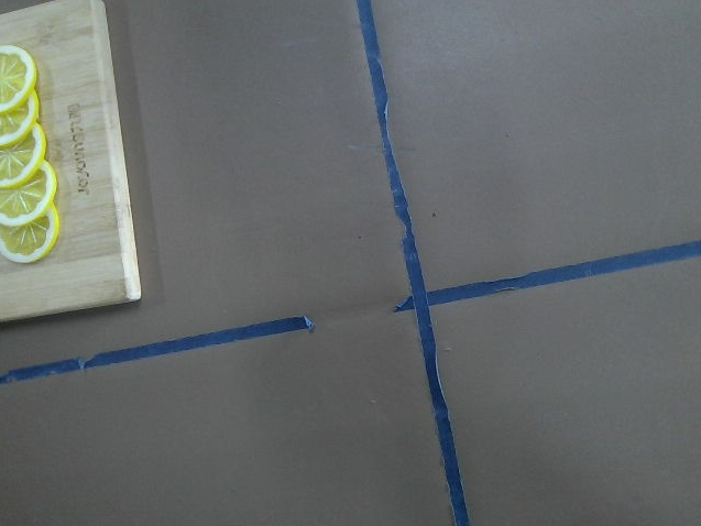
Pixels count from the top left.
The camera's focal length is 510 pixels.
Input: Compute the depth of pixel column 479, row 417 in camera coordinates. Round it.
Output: 35cm
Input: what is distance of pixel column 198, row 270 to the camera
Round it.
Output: 39cm
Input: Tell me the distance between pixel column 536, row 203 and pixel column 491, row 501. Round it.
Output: 21cm
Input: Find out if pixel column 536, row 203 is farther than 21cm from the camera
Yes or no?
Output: yes
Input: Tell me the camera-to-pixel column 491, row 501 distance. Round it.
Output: 35cm
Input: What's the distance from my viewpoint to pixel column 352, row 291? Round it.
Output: 37cm
